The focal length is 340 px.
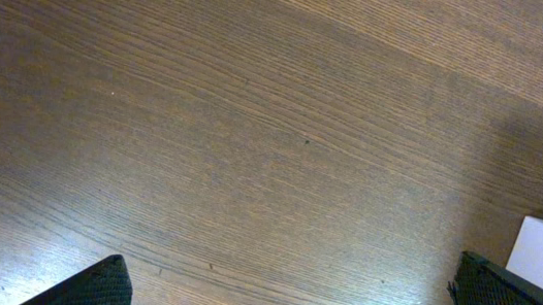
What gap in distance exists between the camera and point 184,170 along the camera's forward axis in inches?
12.34

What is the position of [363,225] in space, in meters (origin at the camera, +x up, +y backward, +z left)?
(-0.068, -0.310, -0.087)

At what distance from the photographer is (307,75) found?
0.297 metres

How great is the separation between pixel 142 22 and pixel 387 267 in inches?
12.47

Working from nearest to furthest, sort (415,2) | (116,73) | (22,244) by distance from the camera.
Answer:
(415,2) < (116,73) < (22,244)

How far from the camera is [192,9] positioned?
29.6 cm

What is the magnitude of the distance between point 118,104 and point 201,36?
0.097 metres

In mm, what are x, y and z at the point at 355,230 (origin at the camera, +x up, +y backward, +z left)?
(-73, -311, -79)

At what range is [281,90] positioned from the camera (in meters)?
0.300

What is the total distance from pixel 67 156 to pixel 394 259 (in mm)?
319

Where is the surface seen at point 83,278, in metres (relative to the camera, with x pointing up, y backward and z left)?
(-0.029, -0.080, 0.043)

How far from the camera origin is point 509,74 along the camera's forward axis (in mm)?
285

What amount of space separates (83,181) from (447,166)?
1.106 ft

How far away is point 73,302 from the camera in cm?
7.4

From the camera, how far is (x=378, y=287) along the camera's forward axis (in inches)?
12.44

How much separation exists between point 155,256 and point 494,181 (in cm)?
32.7

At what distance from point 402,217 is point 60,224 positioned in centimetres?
32.1

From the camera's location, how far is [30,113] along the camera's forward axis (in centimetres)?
31.6

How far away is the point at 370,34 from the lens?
289 millimetres

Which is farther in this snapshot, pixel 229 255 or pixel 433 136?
pixel 229 255

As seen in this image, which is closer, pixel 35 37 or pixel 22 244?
pixel 35 37

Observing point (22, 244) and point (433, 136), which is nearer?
point (433, 136)

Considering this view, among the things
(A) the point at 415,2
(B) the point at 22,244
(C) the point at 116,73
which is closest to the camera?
(A) the point at 415,2
